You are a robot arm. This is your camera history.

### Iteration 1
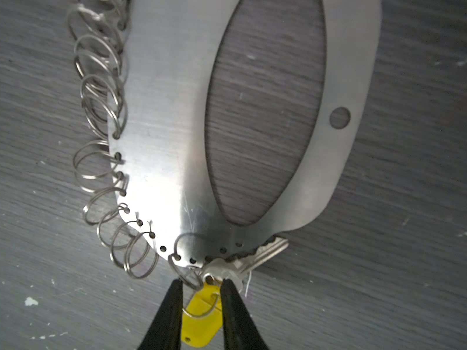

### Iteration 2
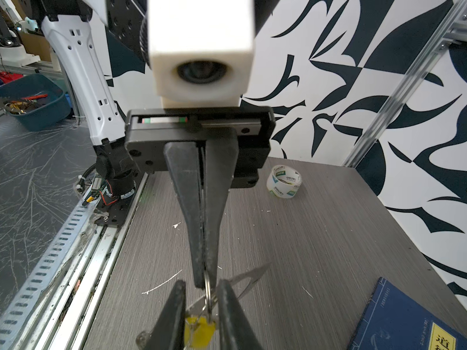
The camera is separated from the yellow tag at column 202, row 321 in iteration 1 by 11.6 centimeters.

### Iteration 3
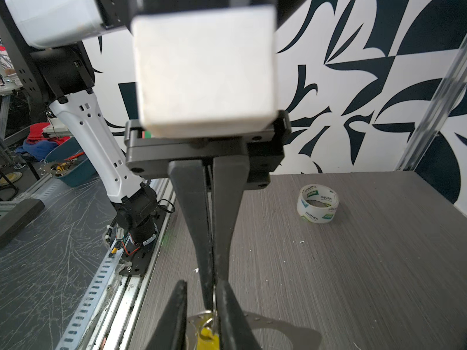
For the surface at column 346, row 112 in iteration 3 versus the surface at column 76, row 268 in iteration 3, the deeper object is the surface at column 346, row 112 in iteration 3.
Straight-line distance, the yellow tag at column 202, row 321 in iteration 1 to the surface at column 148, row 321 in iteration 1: 3.7 centimeters.

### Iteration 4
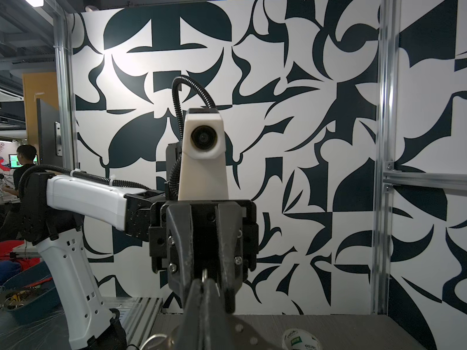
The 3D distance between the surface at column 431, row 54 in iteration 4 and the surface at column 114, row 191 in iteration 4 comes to 80.8 centimeters.
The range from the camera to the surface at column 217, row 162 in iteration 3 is 10.7 centimeters.
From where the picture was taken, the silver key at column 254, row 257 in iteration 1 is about 11.1 centimeters away.
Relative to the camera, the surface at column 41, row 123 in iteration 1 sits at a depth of 9.6 centimeters.
